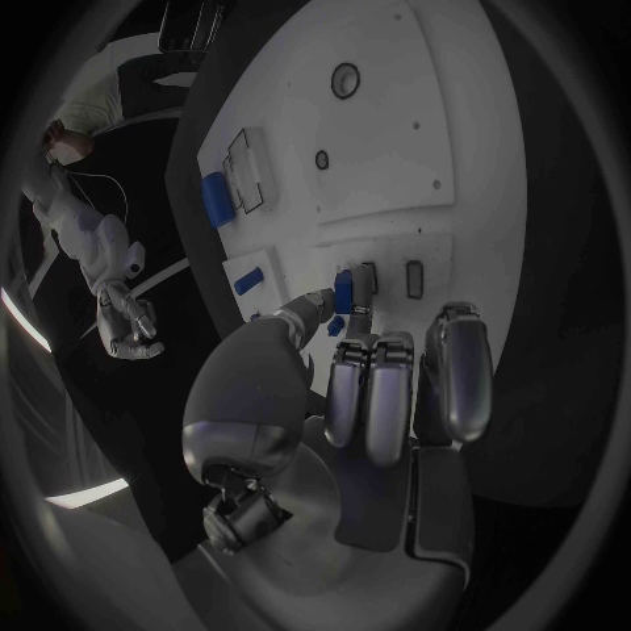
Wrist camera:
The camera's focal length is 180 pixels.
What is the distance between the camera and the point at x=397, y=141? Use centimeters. Approximately 8.2 centimeters.
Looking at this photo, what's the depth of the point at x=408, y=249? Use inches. Depth: 4.3 inches.
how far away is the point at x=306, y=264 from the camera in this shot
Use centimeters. Approximately 18.9 centimeters.
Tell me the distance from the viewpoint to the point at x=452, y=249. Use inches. 3.8 inches, roughly.
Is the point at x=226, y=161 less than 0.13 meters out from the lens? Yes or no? no
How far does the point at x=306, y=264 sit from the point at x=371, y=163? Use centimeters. Estimated: 10.8 centimeters.
